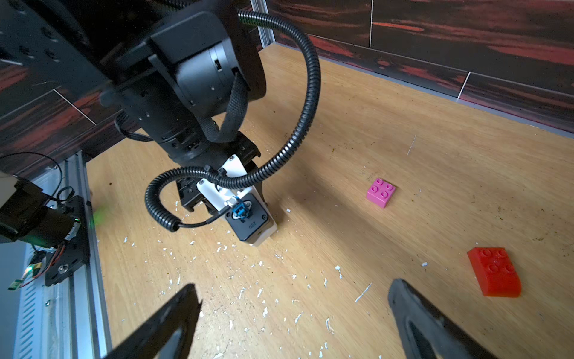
Does the right side of the frame lie nearer to the red studded plastic brick @ (x=499, y=281) than the left side does?
1: no
2: yes
2: yes
Trimming the image upward from its lower edge, which of the pink studded plastic brick @ (x=379, y=193) or the red studded plastic brick @ (x=499, y=281) is the first to be trimmed off?
1: the pink studded plastic brick
2: the red studded plastic brick
2: the red studded plastic brick
If the red studded plastic brick @ (x=499, y=281) were stacked directly on top of the pink studded plastic brick @ (x=379, y=193), which way would the red studded plastic brick @ (x=499, y=281) have to shift sideways in the image: left or right?
1: left
2: right
1: left
